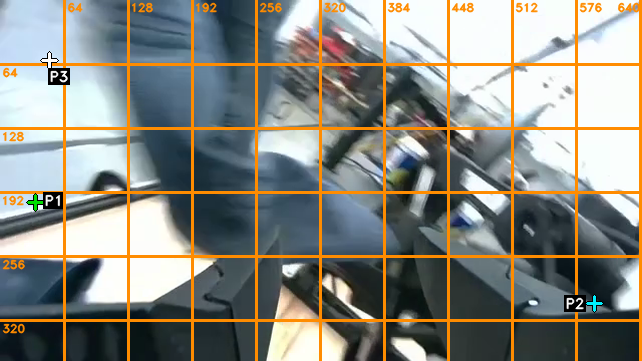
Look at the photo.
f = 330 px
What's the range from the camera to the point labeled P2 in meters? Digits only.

0.23

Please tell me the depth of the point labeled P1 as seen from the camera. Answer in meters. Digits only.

1.47

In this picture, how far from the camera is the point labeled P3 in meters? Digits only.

2.40

